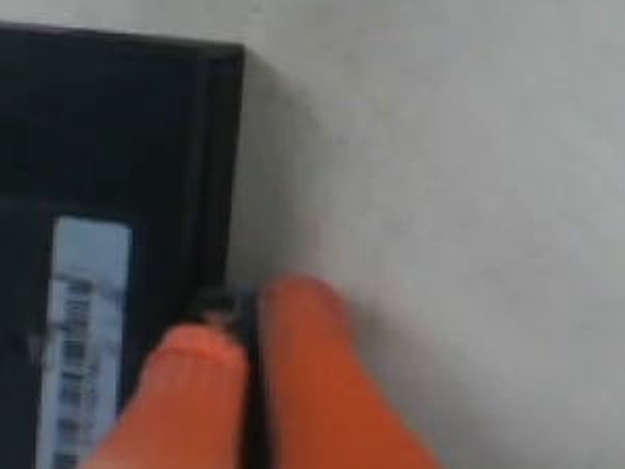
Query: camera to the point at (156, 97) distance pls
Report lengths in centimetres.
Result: Somewhere near 11.1 cm.
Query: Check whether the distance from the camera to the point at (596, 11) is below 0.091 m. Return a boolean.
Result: false
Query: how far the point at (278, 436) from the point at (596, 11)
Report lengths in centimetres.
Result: Best guess: 7.0 cm.
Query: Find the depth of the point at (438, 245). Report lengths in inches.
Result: Somewhere near 5.4 in.
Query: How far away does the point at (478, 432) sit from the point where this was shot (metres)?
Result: About 0.140 m.
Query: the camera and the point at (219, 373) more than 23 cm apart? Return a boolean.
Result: false
